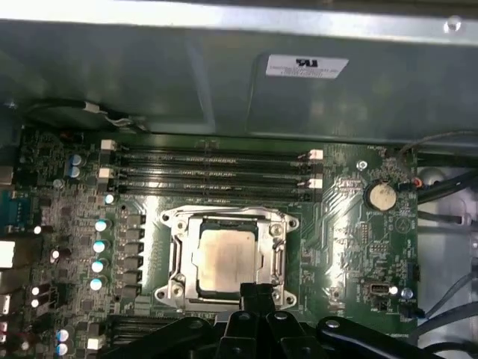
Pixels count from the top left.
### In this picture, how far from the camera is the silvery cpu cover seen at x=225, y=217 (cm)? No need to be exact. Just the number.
22

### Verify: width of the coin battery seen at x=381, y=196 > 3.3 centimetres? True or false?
false

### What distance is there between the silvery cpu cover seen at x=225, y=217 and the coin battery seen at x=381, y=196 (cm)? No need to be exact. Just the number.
12

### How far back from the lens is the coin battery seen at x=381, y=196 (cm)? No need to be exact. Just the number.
22

